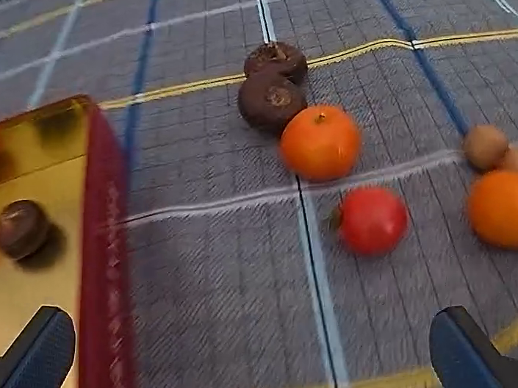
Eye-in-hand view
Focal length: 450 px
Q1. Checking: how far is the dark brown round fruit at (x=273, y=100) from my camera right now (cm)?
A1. 25.5 centimetres.

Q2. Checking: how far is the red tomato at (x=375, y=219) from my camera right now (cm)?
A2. 19.3 centimetres.

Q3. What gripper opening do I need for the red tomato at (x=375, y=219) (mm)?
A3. 31 millimetres.

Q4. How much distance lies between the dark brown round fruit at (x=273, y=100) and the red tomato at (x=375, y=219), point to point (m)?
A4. 0.098 metres.

